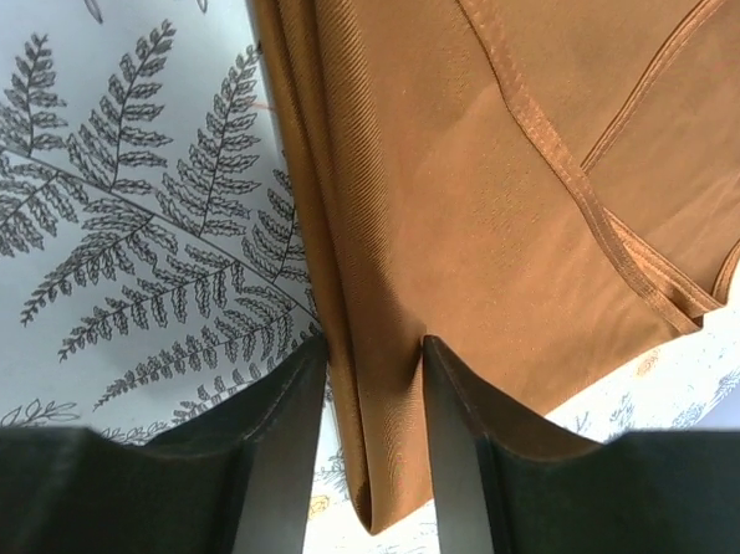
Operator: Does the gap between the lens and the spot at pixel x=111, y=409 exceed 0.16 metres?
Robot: nope
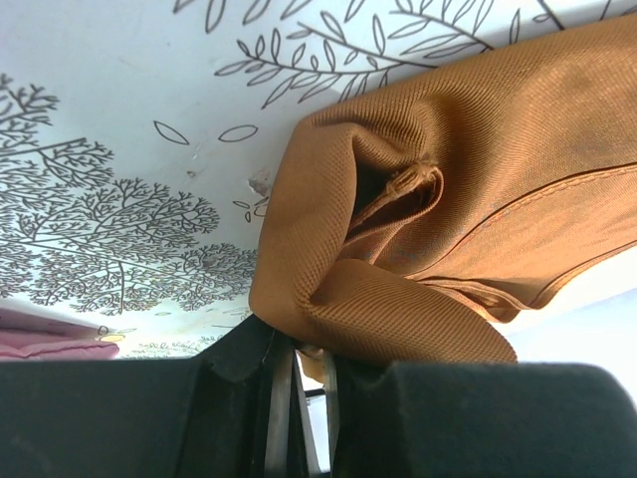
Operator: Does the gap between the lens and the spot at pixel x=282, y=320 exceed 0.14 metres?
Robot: nope
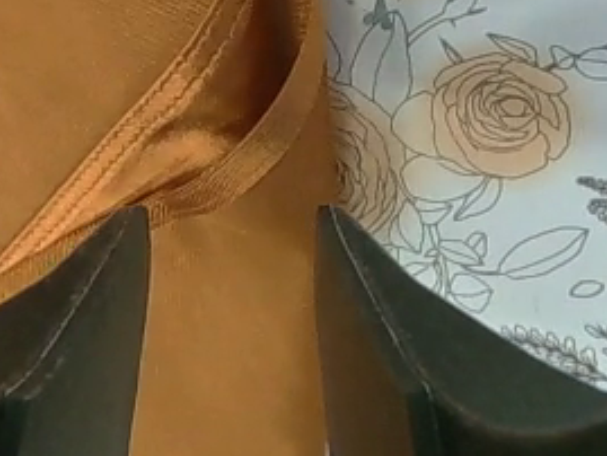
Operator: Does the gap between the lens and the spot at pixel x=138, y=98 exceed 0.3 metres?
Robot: nope
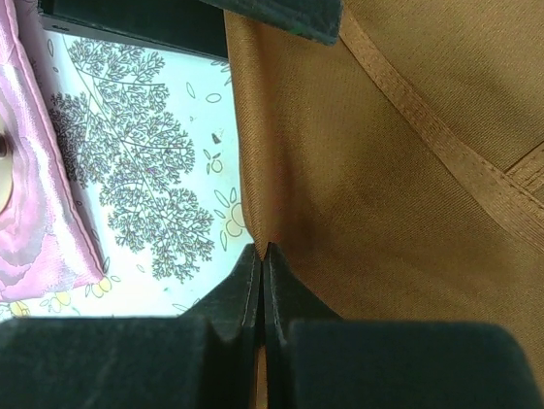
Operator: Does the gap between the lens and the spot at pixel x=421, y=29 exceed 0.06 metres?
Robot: yep
